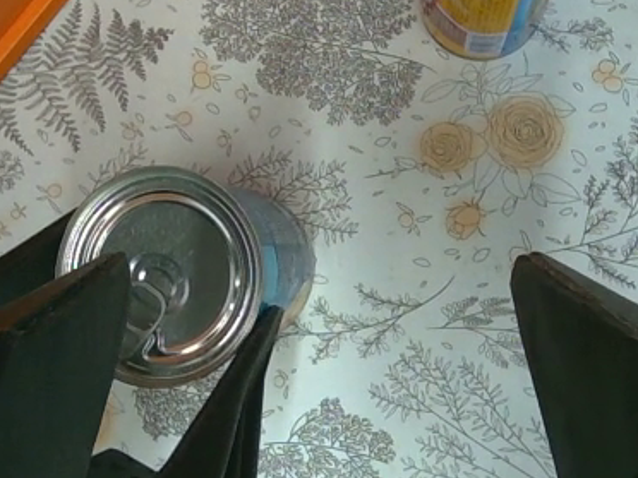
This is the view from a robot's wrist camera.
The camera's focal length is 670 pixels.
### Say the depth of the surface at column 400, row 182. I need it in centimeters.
35.6 cm

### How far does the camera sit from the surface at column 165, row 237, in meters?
0.257 m

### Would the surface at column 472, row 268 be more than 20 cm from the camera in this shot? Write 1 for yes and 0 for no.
1

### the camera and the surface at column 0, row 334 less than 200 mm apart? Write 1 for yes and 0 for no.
1

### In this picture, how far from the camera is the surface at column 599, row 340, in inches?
4.1 in

